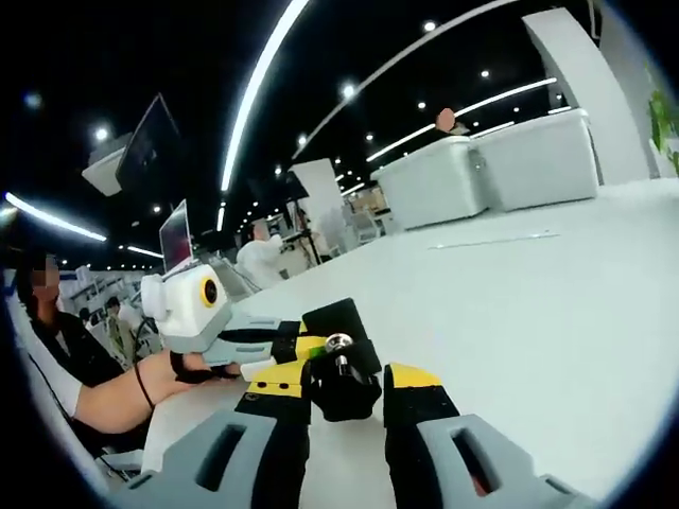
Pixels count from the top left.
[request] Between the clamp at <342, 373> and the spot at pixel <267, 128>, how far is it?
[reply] 382 cm
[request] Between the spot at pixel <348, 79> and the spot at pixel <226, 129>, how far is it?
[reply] 188 cm
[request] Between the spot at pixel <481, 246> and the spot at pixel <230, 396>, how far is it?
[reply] 45 cm
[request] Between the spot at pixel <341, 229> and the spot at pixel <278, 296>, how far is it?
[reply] 308 cm
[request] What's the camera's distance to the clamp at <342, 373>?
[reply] 10 cm
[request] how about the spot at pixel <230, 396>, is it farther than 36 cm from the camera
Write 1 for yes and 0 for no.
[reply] 0
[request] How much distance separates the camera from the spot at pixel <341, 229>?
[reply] 358 cm
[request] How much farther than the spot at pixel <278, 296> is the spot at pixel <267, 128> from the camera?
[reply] 246 cm
